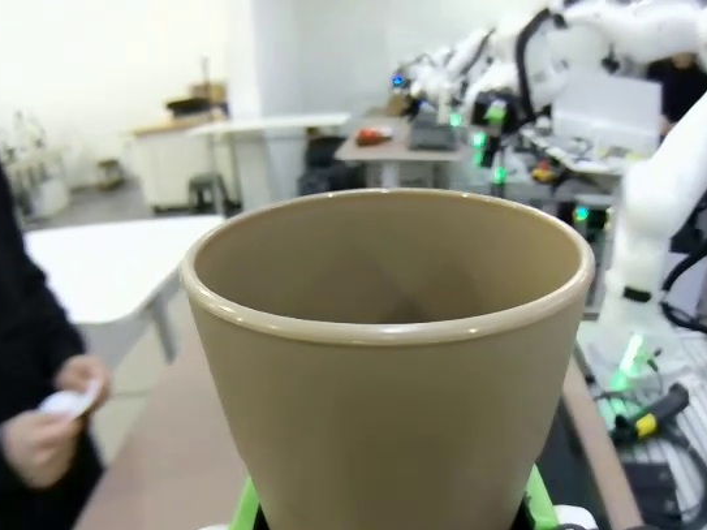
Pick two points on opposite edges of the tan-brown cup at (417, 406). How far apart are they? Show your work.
Real size ≈ 5.8 cm
Edges: (224, 406), (554, 406)
Apparent size = 554 - 224 = 330 px
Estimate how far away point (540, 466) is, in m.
0.482
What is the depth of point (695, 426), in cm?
68.3
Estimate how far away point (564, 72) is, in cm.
80.8
